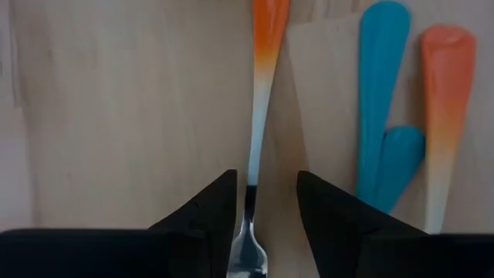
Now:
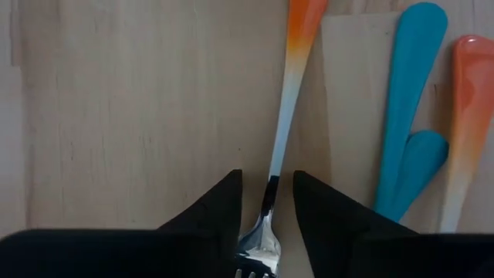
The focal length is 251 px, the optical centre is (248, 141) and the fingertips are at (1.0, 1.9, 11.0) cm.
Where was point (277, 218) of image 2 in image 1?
[259, 226]
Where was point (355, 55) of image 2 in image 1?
[322, 59]
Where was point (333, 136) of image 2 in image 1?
[308, 140]
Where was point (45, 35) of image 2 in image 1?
[40, 77]
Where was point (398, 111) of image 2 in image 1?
[371, 109]
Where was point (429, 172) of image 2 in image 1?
[410, 168]
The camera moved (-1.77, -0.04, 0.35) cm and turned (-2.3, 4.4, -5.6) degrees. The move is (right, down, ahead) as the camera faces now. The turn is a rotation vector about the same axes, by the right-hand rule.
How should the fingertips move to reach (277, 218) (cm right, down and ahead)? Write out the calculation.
In image 1: (259, 226)
Lens distortion: small
With the camera's turn undone = (259, 226) rotated by (2.3, -4.4, 5.6) degrees = (232, 215)
Disparity in x = 232 − 277 = -45 px
Pixels from centre = 232 − 248 = -16 px
Depth = (focal length × move right − pixels from centre × move ahead) / disparity = (251 × (-1.77) − (-16) × 0.35) / (-45) = (-444.27 − (-5.6)) / (-45) = -438.67 / (-45) = 9.7 cm
Right of the camera = (x − centre x) × depth / focal length = (277 − 248) × 9.7 / 251 = 1.1 cm
Down from the camera = (y − centre y) × depth / focal length = (218 − 141) × 9.7 / 251 = 3.0 cm
From the fingertips = (right, down, depth) − fingertips = (1.1, 3.0, 9.7) − (1.0, 1.9, 11.0) = (0.1, 1.1, -1.3) cm
Is that point where the fingertips would close? yes
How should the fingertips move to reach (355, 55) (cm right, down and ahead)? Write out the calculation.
In image 1: (322, 59)
Lens distortion: small
With the camera's turn undone = (322, 59) rotated by (2.3, -4.4, 5.6) degrees = (310, 56)
Disparity in x = 310 − 355 = -45 px
Pixels from centre = 310 − 248 = 62 px
Depth = (focal length × move right − pixels from centre × move ahead) / disparity = (251 × (-1.77) − 62 × 0.35) / (-45) = (-444.27 − 21.7) / (-45) = -465.97 / (-45) = 10.4 cm
Right of the camera = (x − centre x) × depth / focal length = (355 − 248) × 10.4 / 251 = 4.4 cm
Down from the camera = (y − centre y) × depth / focal length = (55 − 141) × 10.4 / 251 = -3.6 cm
From the fingertips = (right, down, depth) − fingertips = (4.4, -3.6, 10.4) − (1.0, 1.9, 11.0) = (3.4, -5.5, -0.6) cm
Is that point where the fingertips would close? no
